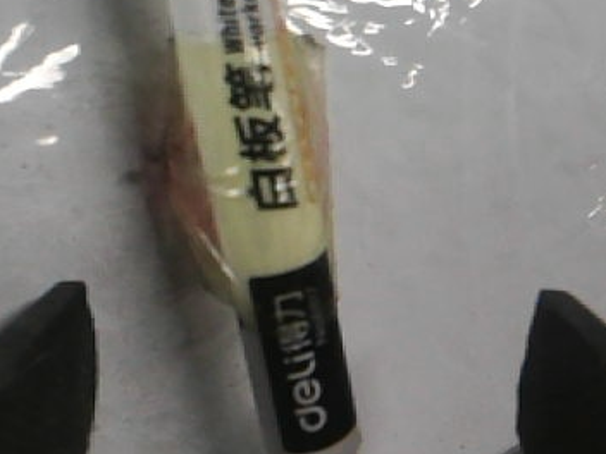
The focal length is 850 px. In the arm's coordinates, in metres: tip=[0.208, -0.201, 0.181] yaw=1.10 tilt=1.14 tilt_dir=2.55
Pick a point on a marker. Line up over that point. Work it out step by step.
Marker: pixel (248, 105)
Going straight down, the gripper lands at: (248, 450)
Gap right in the image ≈ -0.015 m
Gap up in the image ≈ 0.019 m
Image right, in the arm's axes = (cos(yaw), sin(yaw)) = (cos(1.10), sin(1.10)) = (0.454, 0.891)
Image up, in the arm's axes = (-sin(yaw), cos(yaw)) = (-0.891, 0.454)
Move = gap right × image right + gap up × image up = -0.015 × (0.454, 0.891) + 0.019 × (-0.891, 0.454) = (-0.024, -0.005) m
Goal = tip + move = (0.208, -0.201) + (-0.024, -0.005) = (0.184, -0.206) m
Distance to move = √((-0.024)² + (-0.005)²) = 0.025 m
Lined up before the move (within 0.02 m)? 0.025 ≥ 0.02, so no
